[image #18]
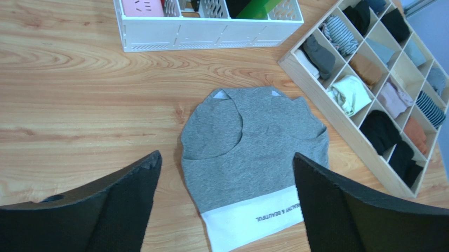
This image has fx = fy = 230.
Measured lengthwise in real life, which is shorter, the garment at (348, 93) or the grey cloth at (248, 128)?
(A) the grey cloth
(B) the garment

B

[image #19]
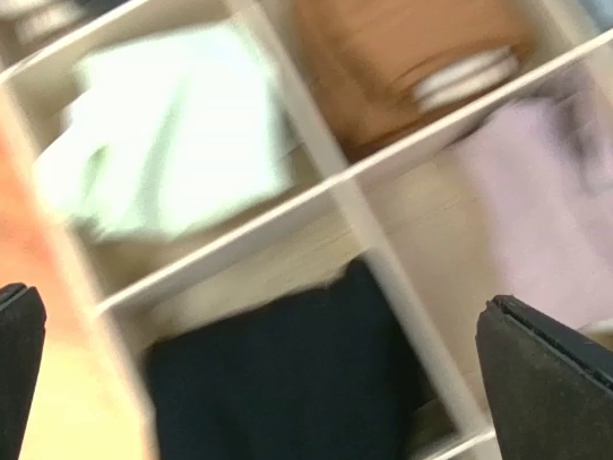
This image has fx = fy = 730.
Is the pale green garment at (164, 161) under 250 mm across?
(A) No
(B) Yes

B

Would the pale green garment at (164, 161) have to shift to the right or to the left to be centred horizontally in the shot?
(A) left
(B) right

B

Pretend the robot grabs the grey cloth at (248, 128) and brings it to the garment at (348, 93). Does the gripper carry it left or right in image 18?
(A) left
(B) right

B

